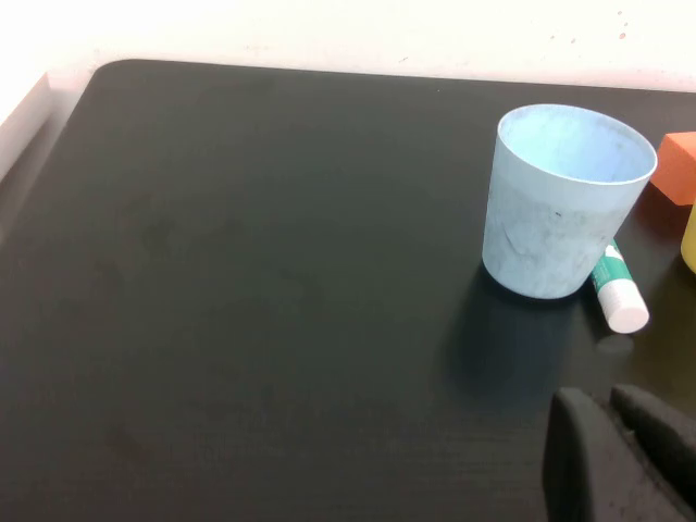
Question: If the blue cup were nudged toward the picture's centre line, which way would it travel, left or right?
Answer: left

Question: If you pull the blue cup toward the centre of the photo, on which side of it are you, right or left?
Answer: left

